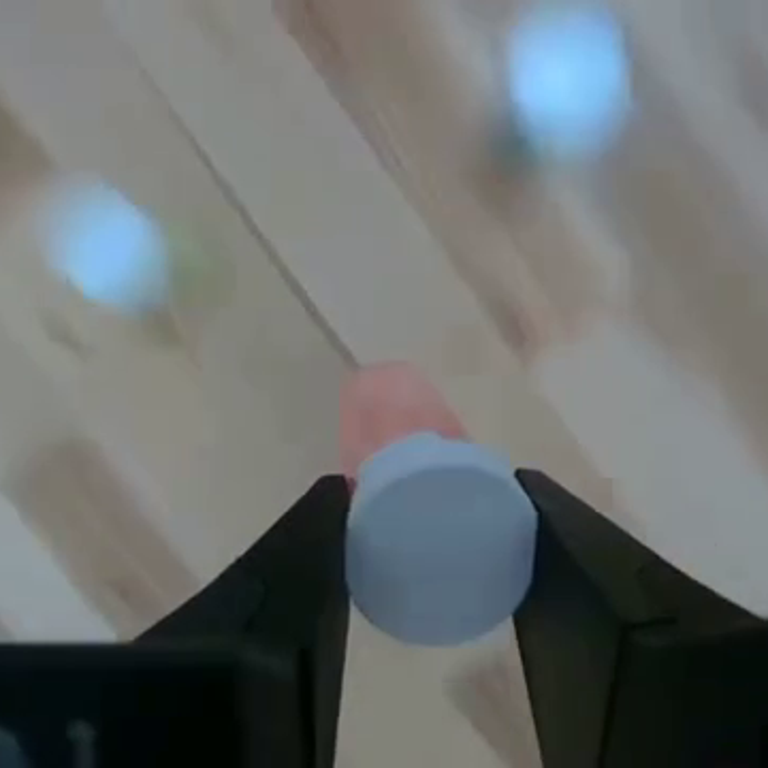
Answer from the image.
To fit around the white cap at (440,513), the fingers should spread 0.023 m.
